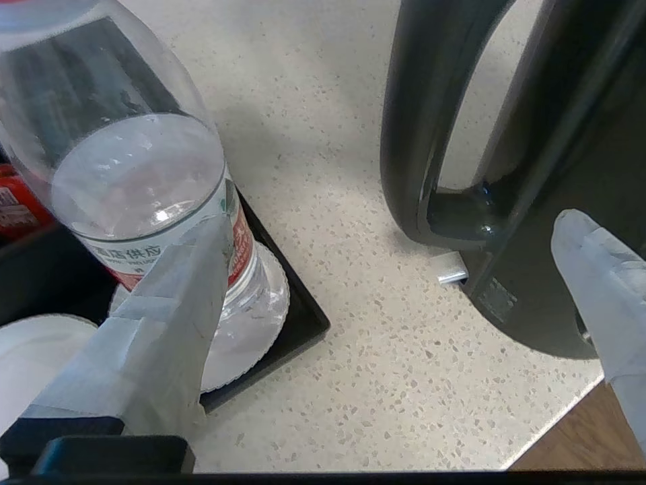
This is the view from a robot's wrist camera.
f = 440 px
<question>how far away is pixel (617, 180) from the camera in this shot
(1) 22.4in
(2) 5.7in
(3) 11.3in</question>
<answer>(2)</answer>
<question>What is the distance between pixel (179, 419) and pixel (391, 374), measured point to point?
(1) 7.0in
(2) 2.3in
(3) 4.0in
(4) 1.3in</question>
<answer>(1)</answer>
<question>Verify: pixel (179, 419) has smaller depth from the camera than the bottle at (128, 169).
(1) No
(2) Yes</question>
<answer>(2)</answer>
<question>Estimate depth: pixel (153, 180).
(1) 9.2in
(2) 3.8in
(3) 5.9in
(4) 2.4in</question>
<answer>(3)</answer>
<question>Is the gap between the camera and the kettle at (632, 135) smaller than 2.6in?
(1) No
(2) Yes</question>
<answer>(1)</answer>
